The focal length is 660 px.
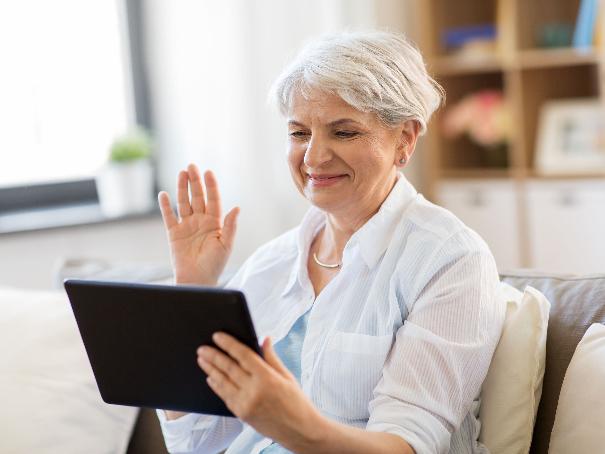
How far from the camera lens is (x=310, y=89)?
3.87ft

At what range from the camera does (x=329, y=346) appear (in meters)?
1.14

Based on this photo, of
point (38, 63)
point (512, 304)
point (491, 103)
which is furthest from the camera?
point (491, 103)

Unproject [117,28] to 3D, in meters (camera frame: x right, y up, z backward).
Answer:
(-0.80, 0.86, -2.87)

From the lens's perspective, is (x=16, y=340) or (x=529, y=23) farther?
(x=529, y=23)

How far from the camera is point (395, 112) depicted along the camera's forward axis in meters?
1.17

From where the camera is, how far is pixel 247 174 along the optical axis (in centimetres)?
281

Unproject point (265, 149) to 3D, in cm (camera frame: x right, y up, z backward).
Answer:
(-16, 33, -284)

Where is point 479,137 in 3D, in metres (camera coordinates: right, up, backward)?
(0.87, 0.44, -3.24)

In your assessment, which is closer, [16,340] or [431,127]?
[16,340]

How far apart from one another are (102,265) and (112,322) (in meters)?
0.80

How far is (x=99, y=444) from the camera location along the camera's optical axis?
1373mm

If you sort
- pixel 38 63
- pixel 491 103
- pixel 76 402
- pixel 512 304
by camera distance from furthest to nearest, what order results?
pixel 491 103 > pixel 38 63 > pixel 76 402 > pixel 512 304

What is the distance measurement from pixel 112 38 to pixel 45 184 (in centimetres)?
69

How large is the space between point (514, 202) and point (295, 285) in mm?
2062

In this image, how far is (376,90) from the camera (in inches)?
44.6

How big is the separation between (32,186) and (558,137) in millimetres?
2319

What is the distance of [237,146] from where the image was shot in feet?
9.18

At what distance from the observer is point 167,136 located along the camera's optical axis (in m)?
2.88

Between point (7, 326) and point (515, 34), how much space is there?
2.50m

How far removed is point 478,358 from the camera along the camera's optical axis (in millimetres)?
1032

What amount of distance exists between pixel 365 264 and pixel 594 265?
2.09m
